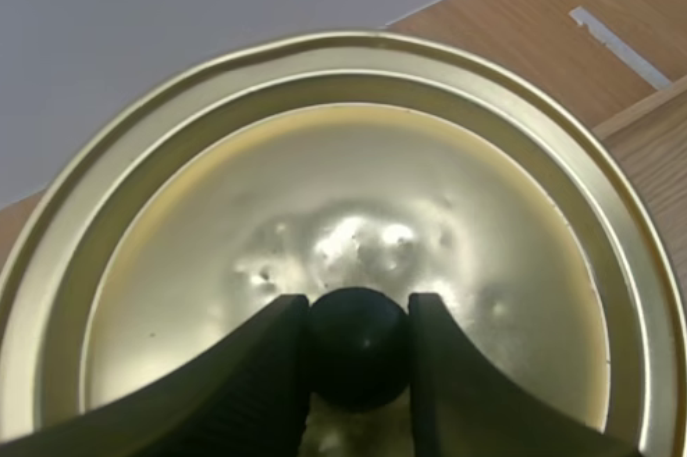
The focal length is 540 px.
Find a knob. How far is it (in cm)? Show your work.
Location: (360, 352)
Edges: (359, 288), (359, 410)
Apparent size = 410 − 288 = 122 px
Real size ≈ 2.5 cm
Distance from the camera = focal length × real size / apparent size = 540 × 2.5 / 122 = 11.1 cm
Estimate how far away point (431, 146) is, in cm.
15.1
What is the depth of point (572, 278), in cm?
14.4
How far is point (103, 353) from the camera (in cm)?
13.2
